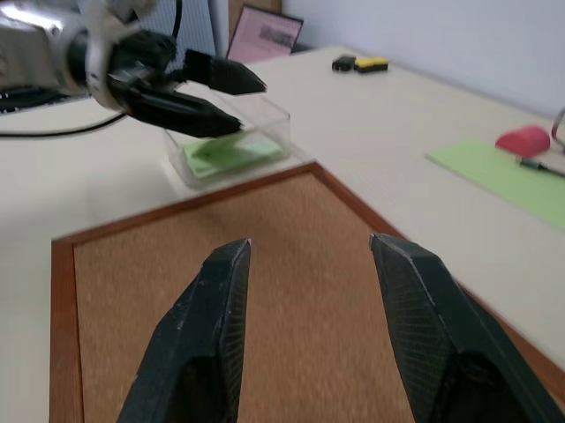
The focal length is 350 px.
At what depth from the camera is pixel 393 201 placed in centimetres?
38.0

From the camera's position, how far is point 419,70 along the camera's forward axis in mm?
738

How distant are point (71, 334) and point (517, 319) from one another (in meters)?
0.329

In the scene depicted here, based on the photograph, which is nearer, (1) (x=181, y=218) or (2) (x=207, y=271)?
(2) (x=207, y=271)

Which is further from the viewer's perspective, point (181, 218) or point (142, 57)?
point (181, 218)

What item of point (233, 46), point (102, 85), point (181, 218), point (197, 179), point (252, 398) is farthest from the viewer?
point (233, 46)

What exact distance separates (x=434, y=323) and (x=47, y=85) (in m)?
0.324

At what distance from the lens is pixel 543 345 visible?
0.246 m

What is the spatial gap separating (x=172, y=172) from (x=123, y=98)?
0.183m

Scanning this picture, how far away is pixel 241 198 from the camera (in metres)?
0.373

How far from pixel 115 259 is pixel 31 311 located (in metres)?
0.071

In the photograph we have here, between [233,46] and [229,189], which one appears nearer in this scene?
[229,189]

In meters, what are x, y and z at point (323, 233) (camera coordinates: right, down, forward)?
(0.041, 0.018, 0.327)

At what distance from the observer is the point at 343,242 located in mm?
317

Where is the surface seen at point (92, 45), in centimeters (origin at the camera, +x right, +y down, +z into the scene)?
(-13.5, -12.2, 24.6)

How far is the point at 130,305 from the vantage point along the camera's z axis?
26.4cm

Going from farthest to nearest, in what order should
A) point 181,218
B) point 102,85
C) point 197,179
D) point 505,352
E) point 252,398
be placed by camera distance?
point 197,179, point 181,218, point 102,85, point 252,398, point 505,352

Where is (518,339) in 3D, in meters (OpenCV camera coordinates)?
(0.165, 0.086, 0.239)

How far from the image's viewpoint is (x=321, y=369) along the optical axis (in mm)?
227

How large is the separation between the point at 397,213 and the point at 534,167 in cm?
21.2

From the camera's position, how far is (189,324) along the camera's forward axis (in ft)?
0.210

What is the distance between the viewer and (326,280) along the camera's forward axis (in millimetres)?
284

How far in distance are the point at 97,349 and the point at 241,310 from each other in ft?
0.683
